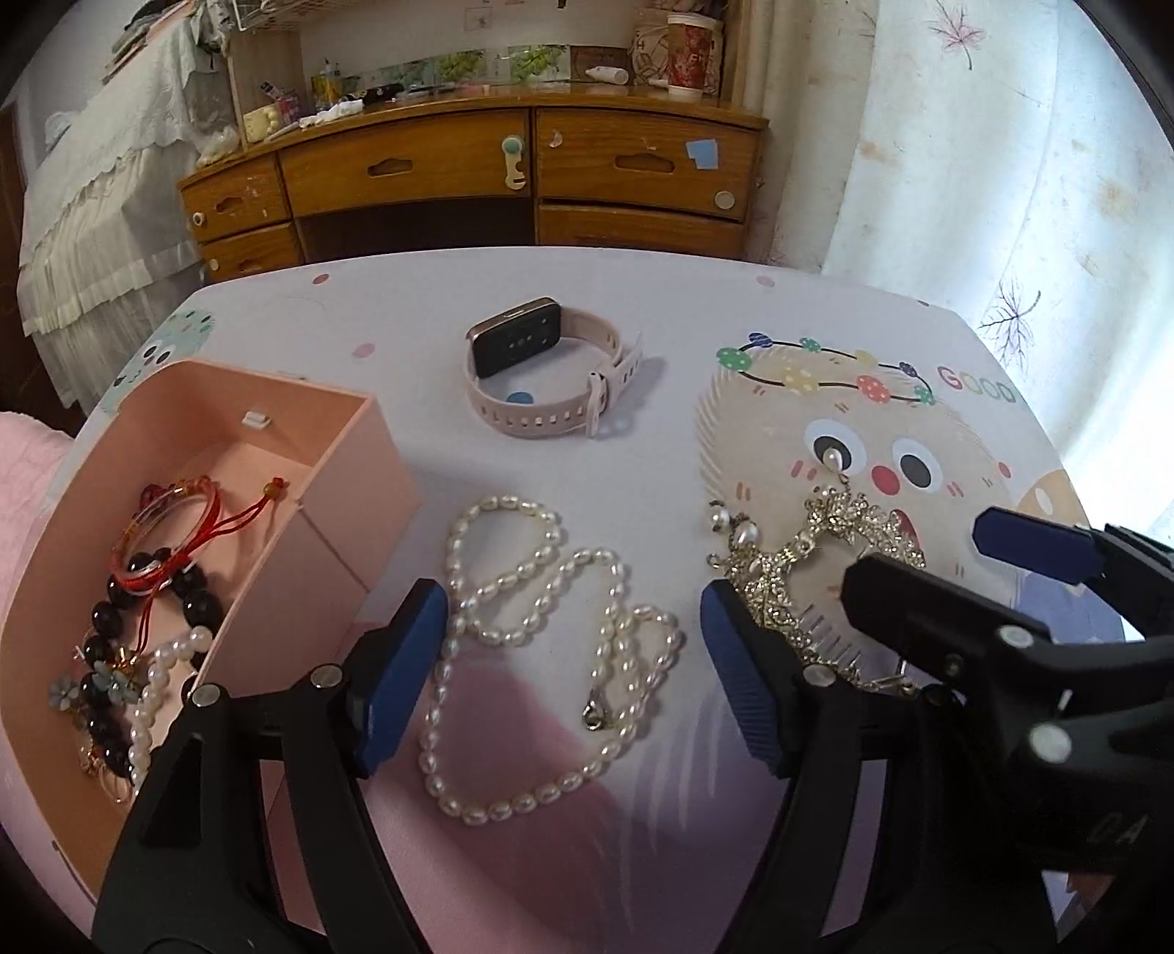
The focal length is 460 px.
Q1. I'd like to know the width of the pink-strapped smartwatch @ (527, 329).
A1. Around 2.4 inches across.

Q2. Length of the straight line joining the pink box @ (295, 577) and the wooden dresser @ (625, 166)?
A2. 27.3 inches

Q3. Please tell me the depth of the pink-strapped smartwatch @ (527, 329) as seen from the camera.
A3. About 7.2 inches from the camera.

